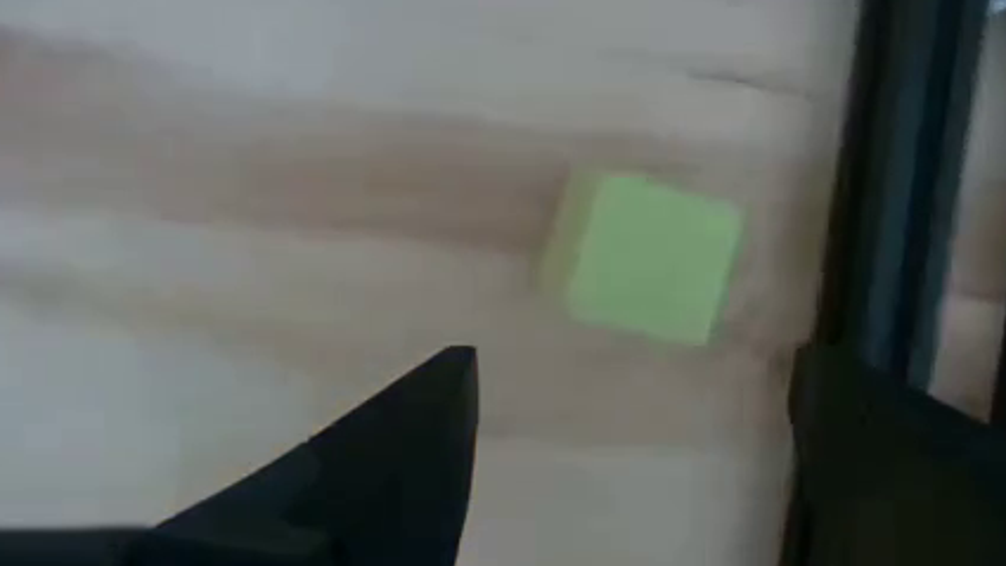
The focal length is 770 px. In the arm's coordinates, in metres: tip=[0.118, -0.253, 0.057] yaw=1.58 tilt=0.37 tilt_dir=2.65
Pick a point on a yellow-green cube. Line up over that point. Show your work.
Yellow-green cube: at (642, 256)
Going straight down, the gripper lands at: (560, 322)
Offset right in the image ≈ 0.011 m
Offset up in the image ≈ 0.016 m
Image right, in the arm's axes = (cos(yaw), sin(yaw)) = (cos(1.58), sin(1.58)) = (-0.009, 1.000)
Image up, in the arm's axes = (-sin(yaw), cos(yaw)) = (-1.000, -0.009)
Move = offset right · image right + offset up · image up = 0.011 · (-0.009, 1.000) + 0.016 · (-1.000, -0.009) = (-0.016, 0.011) m
Target = tip + move = (0.118, -0.253) + (-0.016, 0.011) = (0.102, -0.242) m
Length of the move = √((-0.016)² + 0.011²) = 0.019 m
Lined up already (within 0.02 m)? 0.019 < 0.02, so yes
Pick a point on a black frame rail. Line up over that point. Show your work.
Black frame rail: at (905, 174)
Going straight down, the gripper lands at: (560, 322)
Offset right in the image ≈ 0.073 m
Offset up in the image ≈ 0.033 m
Image right, in the arm's axes = (cos(yaw), sin(yaw)) = (cos(1.58), sin(1.58)) = (-0.009, 1.000)
Image up, in the arm's axes = (-sin(yaw), cos(yaw)) = (-1.000, -0.009)
Move = offset right · image right + offset up · image up = 0.073 · (-0.009, 1.000) + 0.033 · (-1.000, -0.009) = (-0.034, 0.073) m
Target = tip + move = (0.118, -0.253) + (-0.034, 0.073) = (0.084, -0.180) m
Length of the move = √((-0.034)² + 0.073²) = 0.081 m
Lined up already (within 0.02 m)? 0.081 ≥ 0.02, so no
